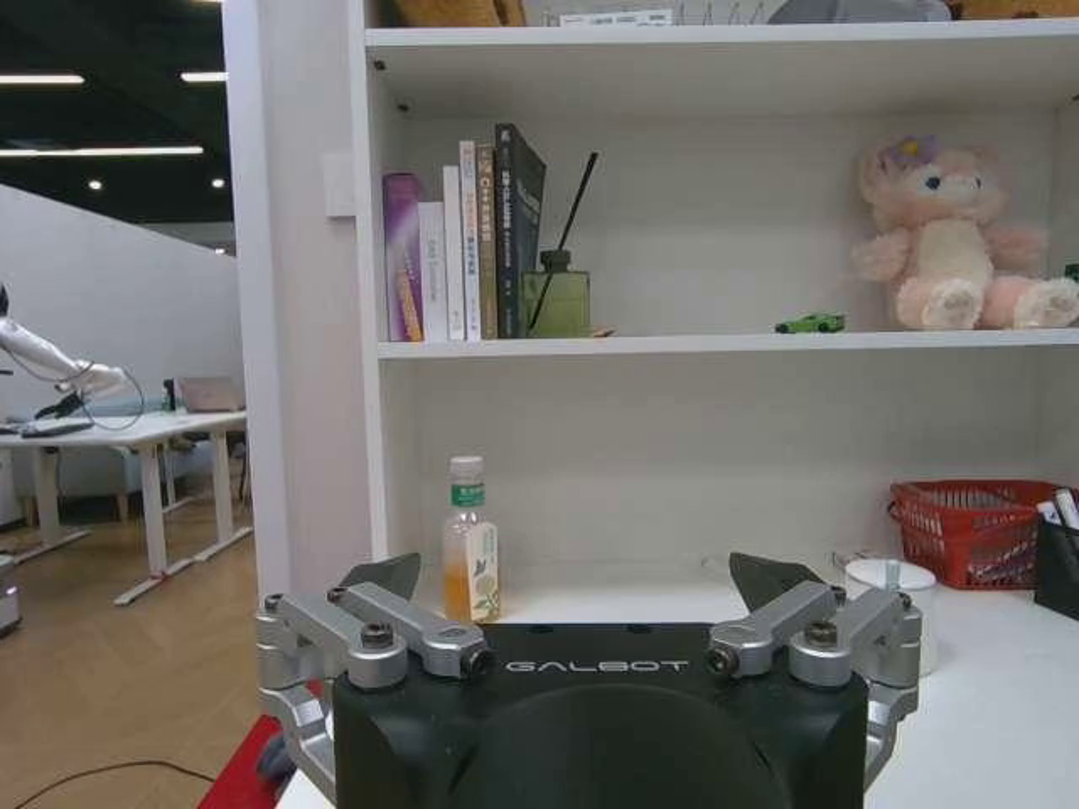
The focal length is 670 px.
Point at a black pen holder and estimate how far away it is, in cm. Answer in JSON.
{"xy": [1054, 599], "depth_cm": 81.3}
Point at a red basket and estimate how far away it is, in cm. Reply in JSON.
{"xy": [968, 530], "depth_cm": 86.2}
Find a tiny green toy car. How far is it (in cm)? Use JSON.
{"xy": [818, 321], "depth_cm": 80.3}
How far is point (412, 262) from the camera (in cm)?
81.7
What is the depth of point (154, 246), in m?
4.77
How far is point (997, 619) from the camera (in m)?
0.80
